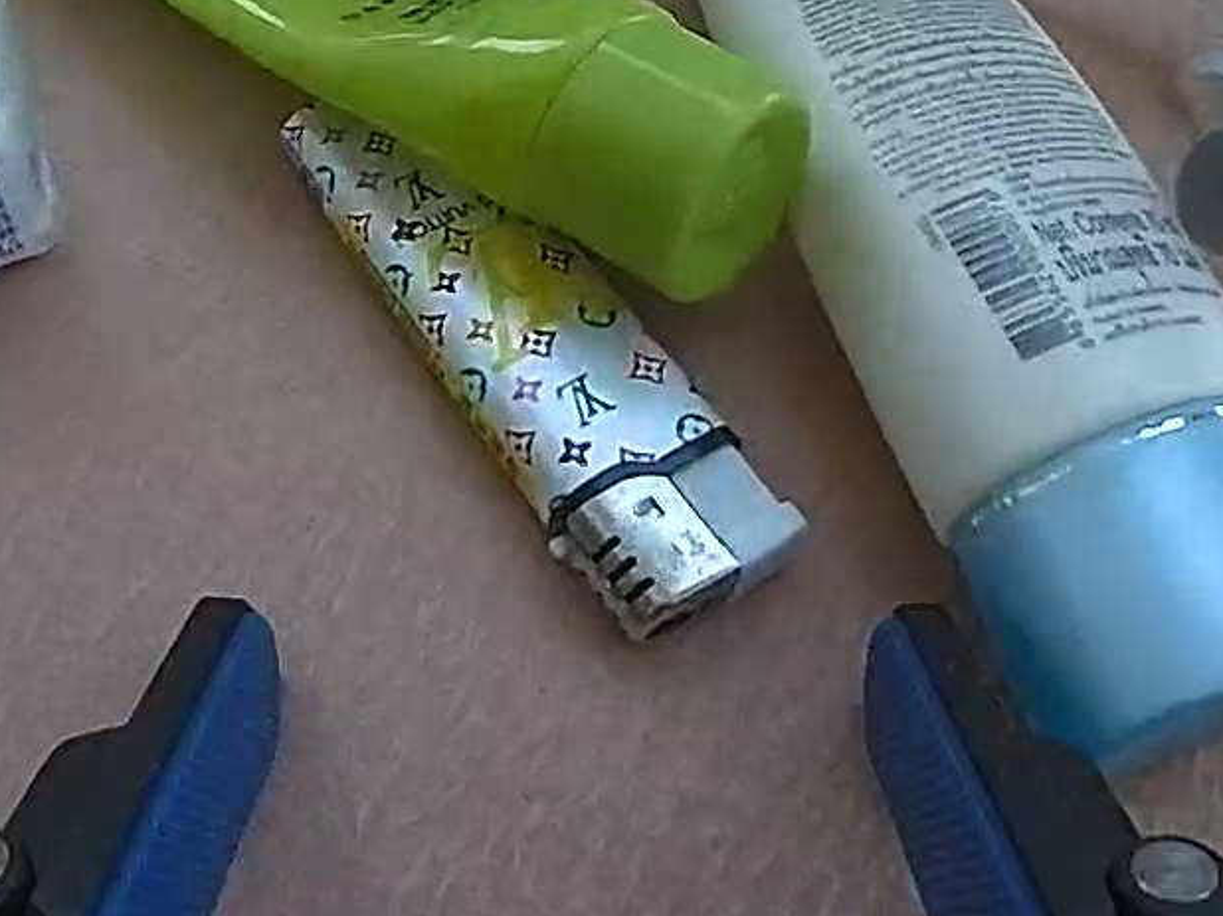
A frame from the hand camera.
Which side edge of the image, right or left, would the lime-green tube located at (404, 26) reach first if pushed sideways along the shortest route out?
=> left
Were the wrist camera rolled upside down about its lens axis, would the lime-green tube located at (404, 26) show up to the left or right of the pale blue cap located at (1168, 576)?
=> right
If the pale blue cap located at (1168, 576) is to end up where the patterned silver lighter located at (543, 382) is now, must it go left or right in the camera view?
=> left
